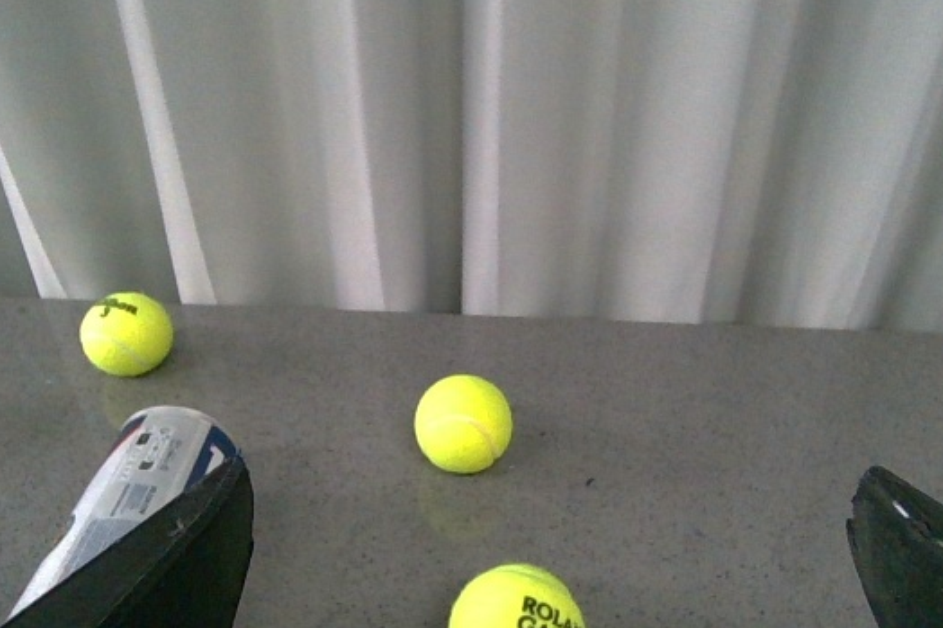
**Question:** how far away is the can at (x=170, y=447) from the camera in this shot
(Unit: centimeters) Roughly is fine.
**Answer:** 42 centimetres

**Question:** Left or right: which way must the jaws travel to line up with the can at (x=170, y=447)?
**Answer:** left

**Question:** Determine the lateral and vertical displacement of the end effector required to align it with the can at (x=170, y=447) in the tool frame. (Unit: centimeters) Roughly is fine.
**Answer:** left: 19 centimetres; down: 20 centimetres

